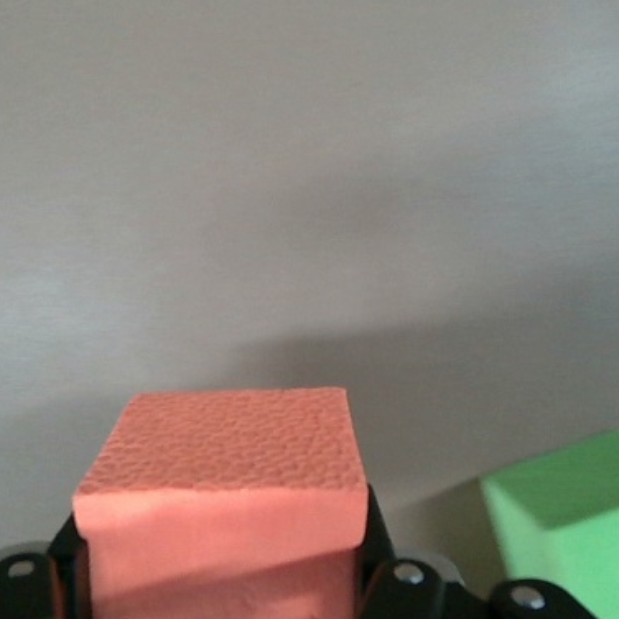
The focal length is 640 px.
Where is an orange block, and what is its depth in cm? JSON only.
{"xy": [221, 499], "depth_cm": 12.7}
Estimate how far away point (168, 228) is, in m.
0.257
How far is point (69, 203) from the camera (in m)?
0.256
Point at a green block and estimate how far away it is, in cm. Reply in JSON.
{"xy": [616, 519], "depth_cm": 20.7}
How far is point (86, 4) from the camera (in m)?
0.252
